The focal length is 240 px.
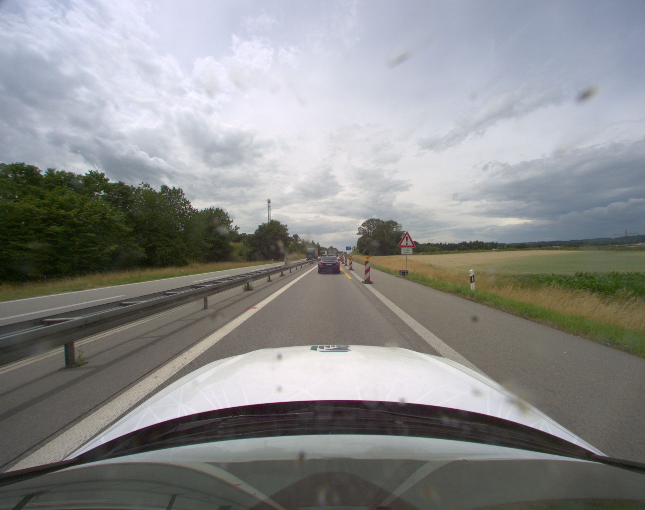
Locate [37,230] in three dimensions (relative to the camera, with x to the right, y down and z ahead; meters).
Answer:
(-31.81, -2.51, 26.50)

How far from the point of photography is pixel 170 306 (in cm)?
551

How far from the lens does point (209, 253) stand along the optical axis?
6353 centimetres

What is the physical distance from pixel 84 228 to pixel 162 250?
12.8 m

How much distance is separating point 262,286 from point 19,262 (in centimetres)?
2912

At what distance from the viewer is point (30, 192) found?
31026 mm

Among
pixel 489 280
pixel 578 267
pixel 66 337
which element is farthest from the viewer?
pixel 578 267

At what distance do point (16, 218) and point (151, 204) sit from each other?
783 inches

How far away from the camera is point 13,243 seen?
24.5 metres

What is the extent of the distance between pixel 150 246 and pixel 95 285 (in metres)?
24.6

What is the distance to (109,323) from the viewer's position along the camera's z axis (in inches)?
157

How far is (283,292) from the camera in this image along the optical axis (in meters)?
9.95

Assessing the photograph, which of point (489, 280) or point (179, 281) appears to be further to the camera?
point (489, 280)

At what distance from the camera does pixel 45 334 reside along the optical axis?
10.2 ft

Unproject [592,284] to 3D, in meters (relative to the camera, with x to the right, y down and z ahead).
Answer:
(18.86, 2.16, 17.11)

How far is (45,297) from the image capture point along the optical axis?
11275mm

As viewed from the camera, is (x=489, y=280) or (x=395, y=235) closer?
(x=395, y=235)

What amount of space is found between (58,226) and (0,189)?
7.08 metres

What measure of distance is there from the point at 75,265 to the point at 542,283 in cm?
4700

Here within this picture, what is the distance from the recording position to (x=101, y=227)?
32832mm

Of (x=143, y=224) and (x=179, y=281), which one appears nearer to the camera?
(x=179, y=281)

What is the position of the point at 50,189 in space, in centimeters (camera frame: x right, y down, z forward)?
(-4063, -931, 3541)

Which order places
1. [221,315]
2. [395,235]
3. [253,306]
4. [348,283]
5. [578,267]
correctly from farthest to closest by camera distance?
1. [578,267]
2. [395,235]
3. [348,283]
4. [253,306]
5. [221,315]
